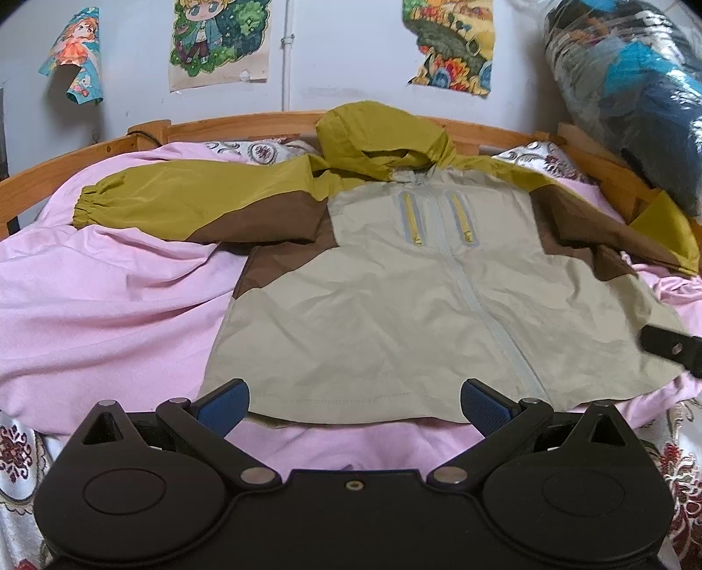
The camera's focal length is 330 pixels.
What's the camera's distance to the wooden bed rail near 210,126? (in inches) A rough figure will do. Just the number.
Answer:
25
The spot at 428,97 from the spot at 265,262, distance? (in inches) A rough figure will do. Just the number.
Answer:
26
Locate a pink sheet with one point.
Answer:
96,306
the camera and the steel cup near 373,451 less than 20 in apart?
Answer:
not in frame
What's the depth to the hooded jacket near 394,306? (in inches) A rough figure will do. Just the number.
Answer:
14
